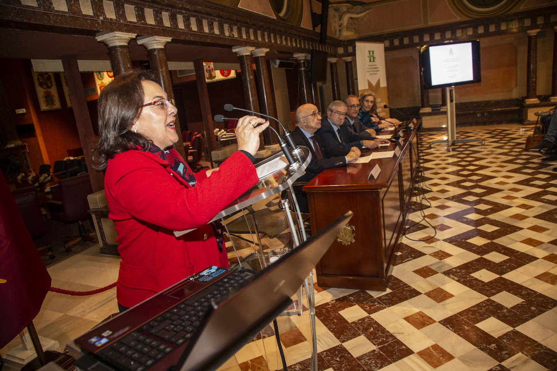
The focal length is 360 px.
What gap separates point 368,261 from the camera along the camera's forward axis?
2820 mm

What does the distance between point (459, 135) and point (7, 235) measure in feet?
36.1

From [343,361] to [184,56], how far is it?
6.84m

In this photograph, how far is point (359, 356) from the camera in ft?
7.07

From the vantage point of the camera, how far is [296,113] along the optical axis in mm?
3916

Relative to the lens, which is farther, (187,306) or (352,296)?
(352,296)

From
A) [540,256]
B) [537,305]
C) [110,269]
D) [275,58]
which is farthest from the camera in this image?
[275,58]

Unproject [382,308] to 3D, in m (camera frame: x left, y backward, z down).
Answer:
(-0.77, -2.63, 0.91)

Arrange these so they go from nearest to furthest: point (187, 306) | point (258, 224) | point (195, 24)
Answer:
point (187, 306) < point (258, 224) < point (195, 24)

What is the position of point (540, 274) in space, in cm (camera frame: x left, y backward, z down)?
(-208, -281, 70)

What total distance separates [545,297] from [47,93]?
1311cm

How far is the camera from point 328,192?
9.09 feet

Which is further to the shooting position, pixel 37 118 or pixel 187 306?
pixel 37 118

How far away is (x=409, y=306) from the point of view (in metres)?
2.61

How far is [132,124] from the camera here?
1175 mm

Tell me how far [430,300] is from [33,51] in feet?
17.5

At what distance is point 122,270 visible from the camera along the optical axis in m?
1.25

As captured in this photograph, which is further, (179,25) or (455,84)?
(455,84)

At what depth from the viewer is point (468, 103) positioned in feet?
41.3

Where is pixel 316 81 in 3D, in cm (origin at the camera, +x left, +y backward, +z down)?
(-100, -941, -276)

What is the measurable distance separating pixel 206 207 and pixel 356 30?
12.8 metres

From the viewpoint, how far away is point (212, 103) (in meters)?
14.3

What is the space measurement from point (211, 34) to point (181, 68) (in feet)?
10.4
